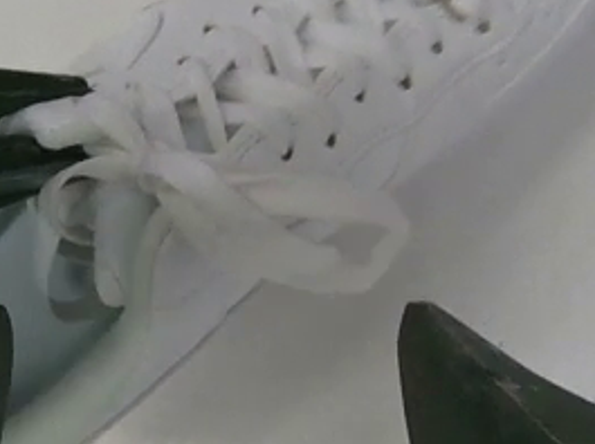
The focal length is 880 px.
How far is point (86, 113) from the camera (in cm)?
17.6
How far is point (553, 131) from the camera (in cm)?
33.7
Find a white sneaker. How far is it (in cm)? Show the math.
Pixel: (358, 19)
Endpoints: (123, 36), (350, 291)
Size in the image = sqrt((350 - 123)**2 + (291 - 36)**2) = 341 px
Actual size ~ 8.1 cm
Distance from the camera = focal length * actual size / size in the image = 880 * 8.1 / 341 = 20.9 cm
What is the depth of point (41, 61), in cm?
38.8
